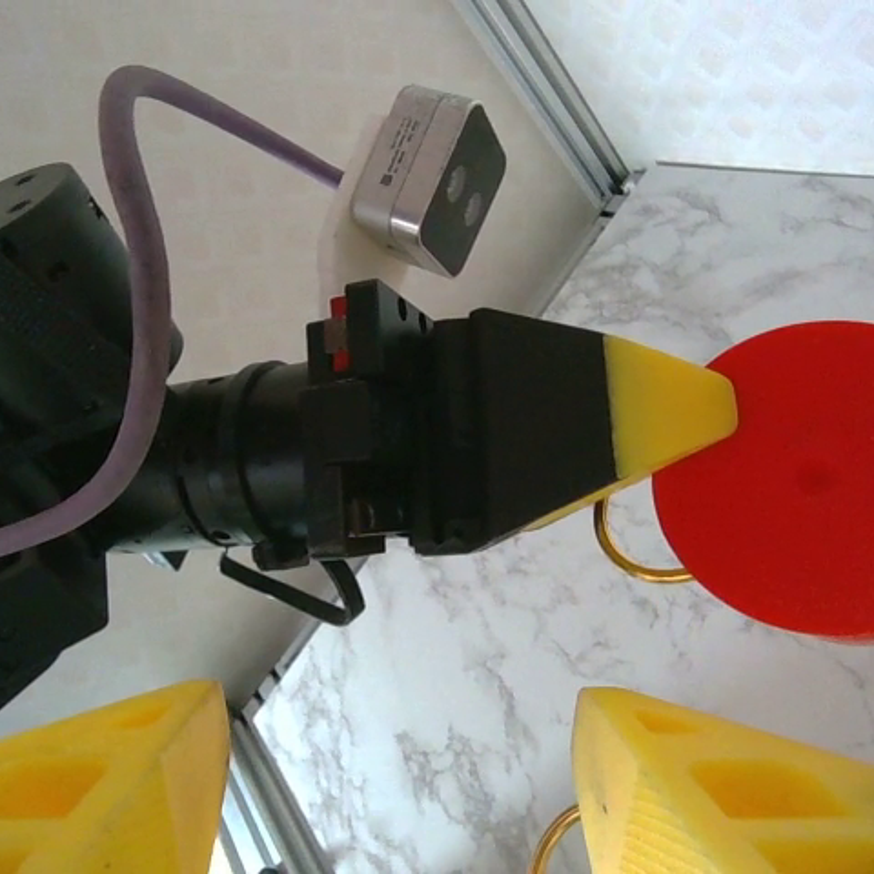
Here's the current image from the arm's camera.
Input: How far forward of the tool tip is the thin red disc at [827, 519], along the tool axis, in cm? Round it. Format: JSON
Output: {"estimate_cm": 7}
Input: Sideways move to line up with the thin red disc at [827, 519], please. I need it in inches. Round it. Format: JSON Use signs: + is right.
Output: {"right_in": 4}
